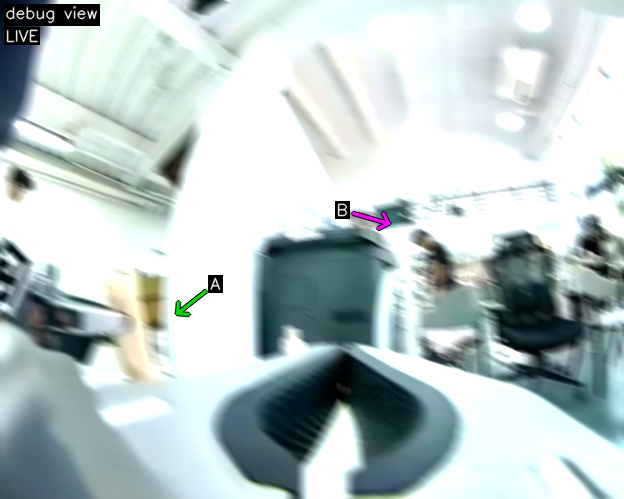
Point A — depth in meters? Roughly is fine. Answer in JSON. {"estimate_m": 0.7}
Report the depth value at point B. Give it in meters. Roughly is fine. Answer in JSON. {"estimate_m": 5.3}
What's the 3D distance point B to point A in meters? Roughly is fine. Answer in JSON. {"estimate_m": 5.4}
